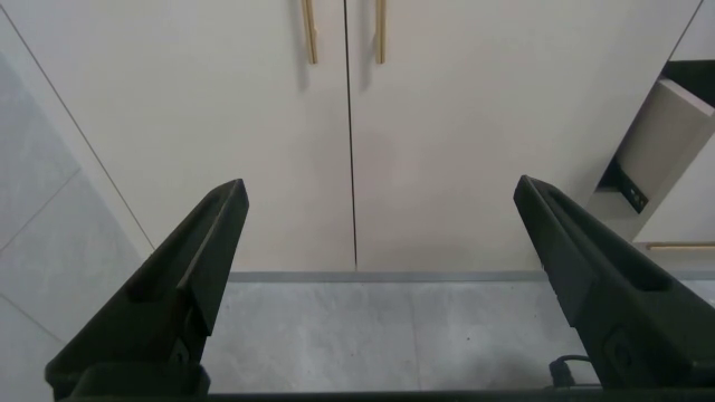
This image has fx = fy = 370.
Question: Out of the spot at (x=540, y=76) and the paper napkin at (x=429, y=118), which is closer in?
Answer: no paper napkin visible

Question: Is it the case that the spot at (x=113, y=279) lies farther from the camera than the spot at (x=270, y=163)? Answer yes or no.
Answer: yes

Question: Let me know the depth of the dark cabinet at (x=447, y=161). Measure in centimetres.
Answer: not found

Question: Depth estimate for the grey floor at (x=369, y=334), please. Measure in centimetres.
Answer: 79.8 cm

